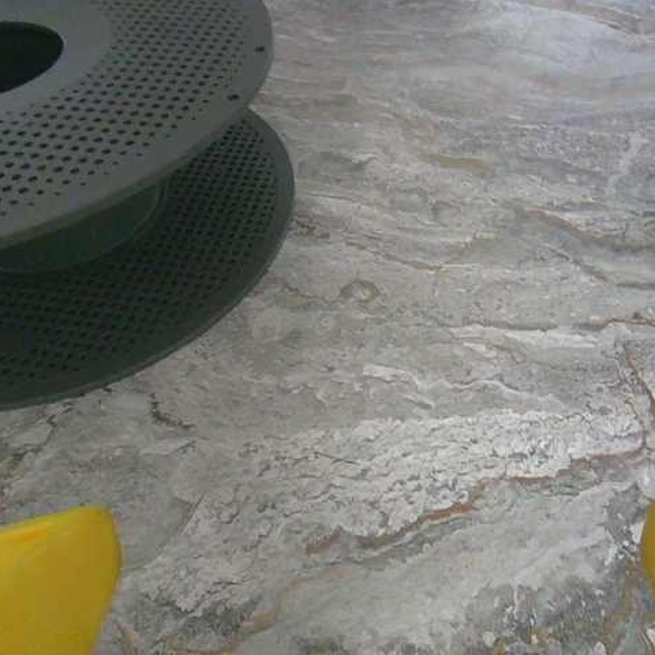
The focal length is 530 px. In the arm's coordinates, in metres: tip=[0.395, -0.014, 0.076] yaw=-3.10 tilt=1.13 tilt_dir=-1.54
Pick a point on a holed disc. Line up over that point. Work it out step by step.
Holed disc: at (23, 340)
Where the gripper would land: (380, 605)
Gap right in the picture ~ -0.122 m
Gap up in the picture ~ 0.084 m
Picture right, in the arm's axes = (cos(yaw), sin(yaw)) = (cos(-3.10), sin(-3.10)) = (-0.999, -0.042)
Picture up, in the arm's axes = (-sin(yaw), cos(yaw)) = (0.042, -0.999)
Move = gap right * picture right + gap up * picture up = -0.122 * (-0.999, -0.042) + 0.084 * (0.042, -0.999) = (0.125, -0.079) m
Goal = tip + move = (0.395, -0.014) + (0.125, -0.079) = (0.520, -0.093) m
Distance to move = sqrt(0.125**2 + (-0.079)**2) = 0.148 m
Lined up before the move (within 0.02 m)? 0.148 >= 0.02, so no
